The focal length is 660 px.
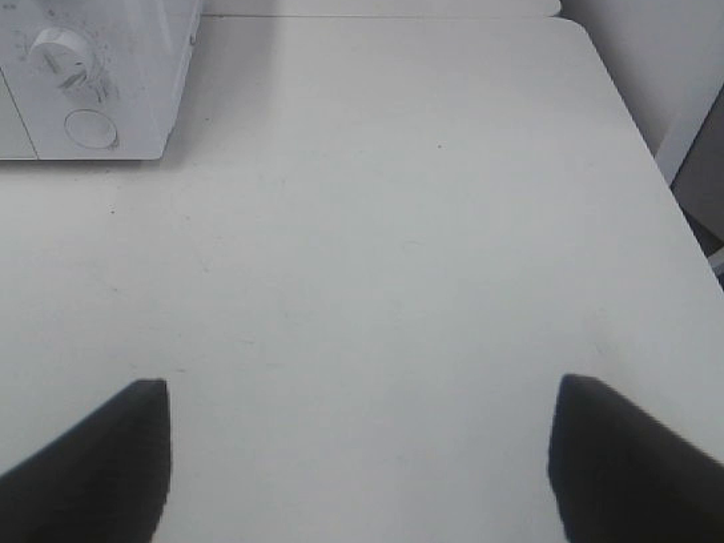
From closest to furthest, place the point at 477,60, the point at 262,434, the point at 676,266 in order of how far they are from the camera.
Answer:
the point at 262,434 → the point at 676,266 → the point at 477,60

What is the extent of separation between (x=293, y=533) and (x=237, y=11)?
54.7 cm

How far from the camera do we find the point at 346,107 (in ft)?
1.95

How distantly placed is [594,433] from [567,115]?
1.773 feet

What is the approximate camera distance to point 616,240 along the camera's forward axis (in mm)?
493

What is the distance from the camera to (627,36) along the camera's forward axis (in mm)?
654

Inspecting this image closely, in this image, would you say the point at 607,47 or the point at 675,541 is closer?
the point at 675,541

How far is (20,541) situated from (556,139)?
56.0cm

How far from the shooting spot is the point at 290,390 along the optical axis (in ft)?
1.32

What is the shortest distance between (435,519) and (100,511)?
0.29 m

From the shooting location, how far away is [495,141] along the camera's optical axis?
0.57 metres

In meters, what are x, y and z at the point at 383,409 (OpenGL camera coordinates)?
(0.013, -0.081, -0.394)

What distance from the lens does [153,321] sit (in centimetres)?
43.3

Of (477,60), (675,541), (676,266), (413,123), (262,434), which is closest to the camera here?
(675,541)

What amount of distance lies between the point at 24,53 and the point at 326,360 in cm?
28.3

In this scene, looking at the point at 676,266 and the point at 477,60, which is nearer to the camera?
the point at 676,266

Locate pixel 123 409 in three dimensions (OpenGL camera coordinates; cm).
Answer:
(-3.6, -2.1, -10.2)

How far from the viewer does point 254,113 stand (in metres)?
0.58

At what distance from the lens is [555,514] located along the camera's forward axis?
35.5 centimetres

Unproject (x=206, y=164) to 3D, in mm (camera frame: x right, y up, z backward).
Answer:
(-125, 87, -536)

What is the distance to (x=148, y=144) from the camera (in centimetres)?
50.2

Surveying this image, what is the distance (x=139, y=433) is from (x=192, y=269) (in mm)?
370

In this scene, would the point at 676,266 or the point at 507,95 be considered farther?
the point at 507,95
